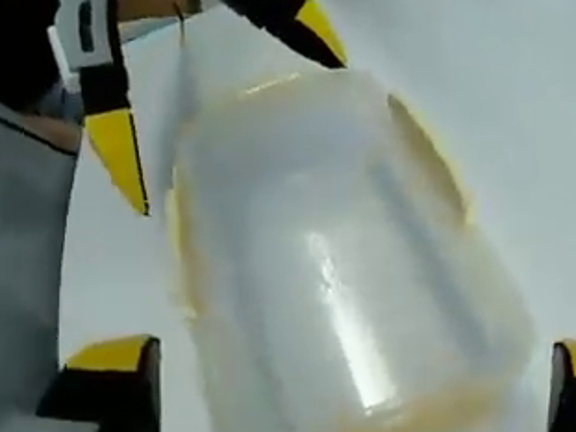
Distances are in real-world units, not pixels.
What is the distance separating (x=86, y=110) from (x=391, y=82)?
0.770ft

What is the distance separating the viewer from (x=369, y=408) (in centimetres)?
17.1

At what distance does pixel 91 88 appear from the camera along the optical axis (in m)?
0.16

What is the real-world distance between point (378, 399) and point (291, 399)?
4.3 centimetres

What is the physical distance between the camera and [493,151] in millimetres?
235

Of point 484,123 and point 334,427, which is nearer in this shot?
point 334,427

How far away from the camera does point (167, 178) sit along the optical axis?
11.43 inches

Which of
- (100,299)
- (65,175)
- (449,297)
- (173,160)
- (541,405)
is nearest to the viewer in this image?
(541,405)

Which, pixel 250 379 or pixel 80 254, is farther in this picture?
pixel 80 254

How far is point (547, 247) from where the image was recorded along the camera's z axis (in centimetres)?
18.9

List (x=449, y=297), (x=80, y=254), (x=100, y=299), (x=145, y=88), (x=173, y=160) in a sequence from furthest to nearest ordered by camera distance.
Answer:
(x=145, y=88) → (x=173, y=160) → (x=80, y=254) → (x=100, y=299) → (x=449, y=297)

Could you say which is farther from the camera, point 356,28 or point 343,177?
point 356,28

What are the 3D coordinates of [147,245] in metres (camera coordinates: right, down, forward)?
(-0.098, 0.023, 0.258)

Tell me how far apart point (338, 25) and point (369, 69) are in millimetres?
92

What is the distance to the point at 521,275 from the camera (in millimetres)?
185

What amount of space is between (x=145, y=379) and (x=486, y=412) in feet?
0.50

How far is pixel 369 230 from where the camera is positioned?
0.23 metres

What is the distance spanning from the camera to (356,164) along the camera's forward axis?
0.26m

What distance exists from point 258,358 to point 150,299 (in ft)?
0.27

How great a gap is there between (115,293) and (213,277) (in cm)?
7.3

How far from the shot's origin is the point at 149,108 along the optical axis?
352 mm

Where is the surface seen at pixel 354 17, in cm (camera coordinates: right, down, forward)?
(6.6, -20.8, 36.8)

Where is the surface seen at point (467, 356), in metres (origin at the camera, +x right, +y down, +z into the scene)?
(0.086, 0.074, 0.172)
